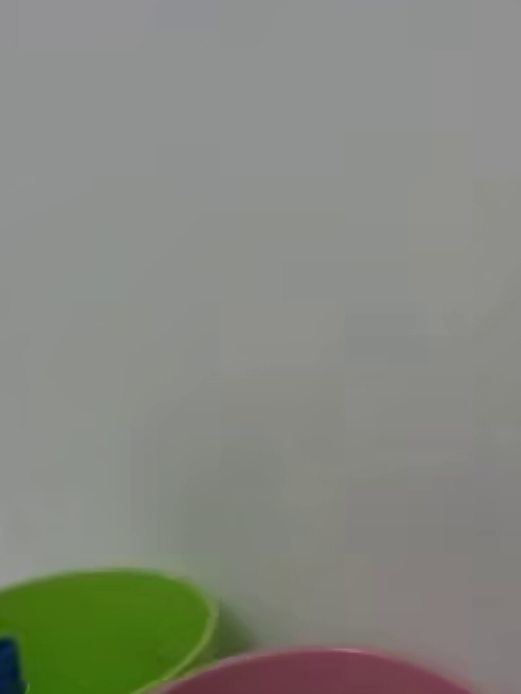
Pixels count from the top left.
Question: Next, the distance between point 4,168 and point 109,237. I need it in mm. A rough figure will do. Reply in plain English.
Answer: Straight line: 112mm.

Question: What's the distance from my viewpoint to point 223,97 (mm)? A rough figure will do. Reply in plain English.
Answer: The camera is 383mm from point 223,97.

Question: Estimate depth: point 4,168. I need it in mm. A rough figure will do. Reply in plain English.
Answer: Roughly 522mm.

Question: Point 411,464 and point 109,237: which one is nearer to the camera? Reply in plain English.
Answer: Looks like point 411,464.

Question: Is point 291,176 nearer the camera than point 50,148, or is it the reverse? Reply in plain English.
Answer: Point 291,176 is in front.

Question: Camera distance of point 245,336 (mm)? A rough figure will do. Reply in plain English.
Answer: The camera is 396mm from point 245,336.

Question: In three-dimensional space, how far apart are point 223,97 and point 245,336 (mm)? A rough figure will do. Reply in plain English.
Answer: It's about 114mm.

